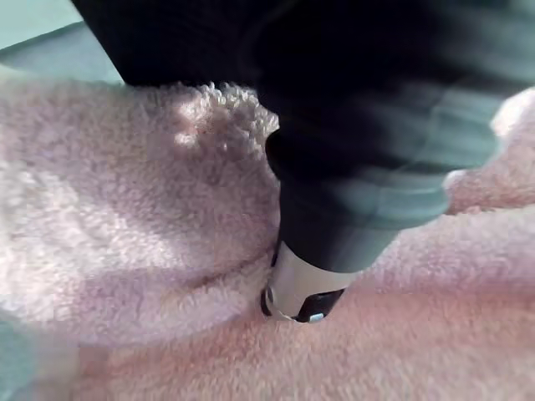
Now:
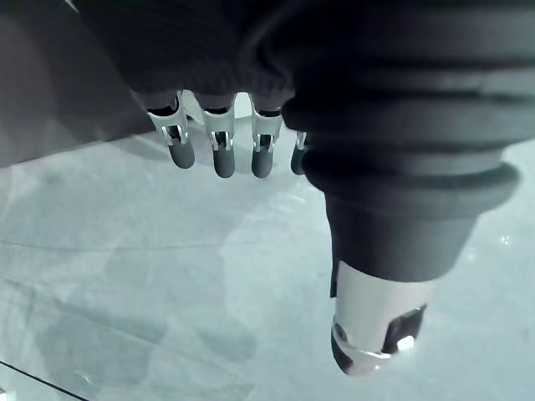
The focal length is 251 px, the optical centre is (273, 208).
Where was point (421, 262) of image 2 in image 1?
moved
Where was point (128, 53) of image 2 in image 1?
on the gripper
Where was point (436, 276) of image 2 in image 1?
moved
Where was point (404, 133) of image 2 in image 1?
on the gripper
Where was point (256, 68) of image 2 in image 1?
on the gripper
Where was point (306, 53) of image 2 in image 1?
on the gripper
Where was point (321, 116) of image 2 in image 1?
on the gripper
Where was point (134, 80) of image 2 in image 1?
on the gripper
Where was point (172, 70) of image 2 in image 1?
on the gripper
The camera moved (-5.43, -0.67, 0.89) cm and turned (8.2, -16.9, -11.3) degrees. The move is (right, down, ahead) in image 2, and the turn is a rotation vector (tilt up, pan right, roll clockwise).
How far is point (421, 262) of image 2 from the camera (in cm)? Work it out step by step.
In image 1: it moved, so can't triangulate
Depth: about 6.0 cm
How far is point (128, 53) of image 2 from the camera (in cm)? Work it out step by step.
In image 1: it moves with the camera, so can't triangulate
Depth: about 6.6 cm
